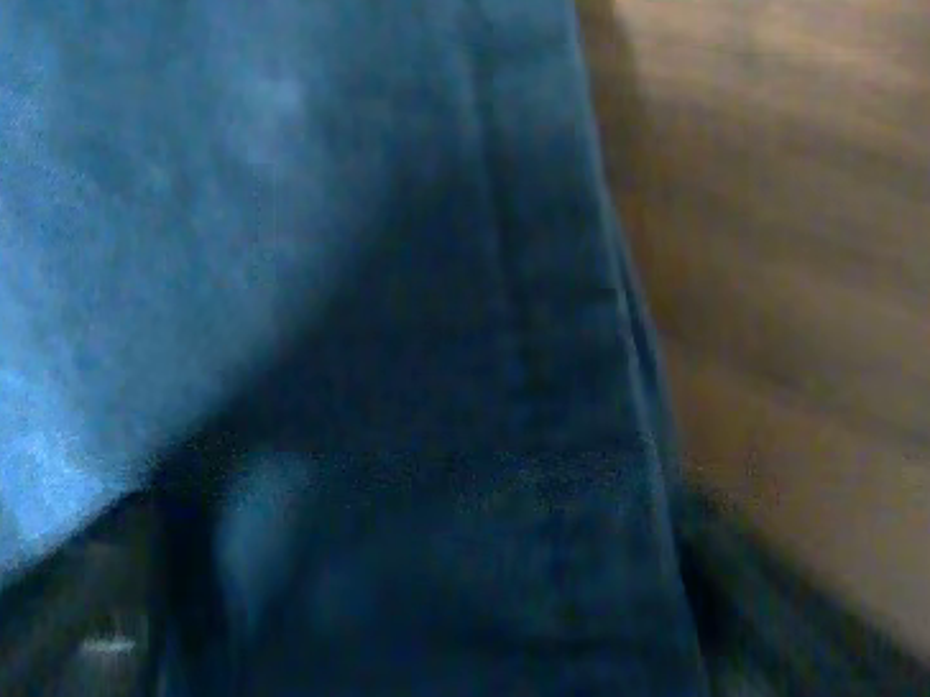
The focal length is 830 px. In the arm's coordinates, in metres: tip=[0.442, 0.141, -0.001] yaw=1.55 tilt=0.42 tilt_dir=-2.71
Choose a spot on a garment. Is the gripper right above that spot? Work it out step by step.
Garment: at (100, 205)
Where the gripper would land: (402, 556)
Error right in the picture ≈ -0.039 m
Error up in the picture ≈ 0.040 m
Picture right, in the arm's axes = (cos(yaw), sin(yaw)) = (cos(1.55), sin(1.55)) = (0.021, 1.000)
Picture up, in the arm's axes = (-sin(yaw), cos(yaw)) = (-1.000, 0.021)
Move = error right × picture right + error up × picture up = -0.039 × (0.021, 1.000) + 0.040 × (-1.000, 0.021) = (-0.041, -0.038) m
Goal = tip + move = (0.442, 0.141) + (-0.041, -0.038) = (0.401, 0.103) m
Distance to move = √((-0.041)² + (-0.038)²) = 0.056 m
Lined up (within 0.02 m)? 0.056 ≥ 0.02, so no
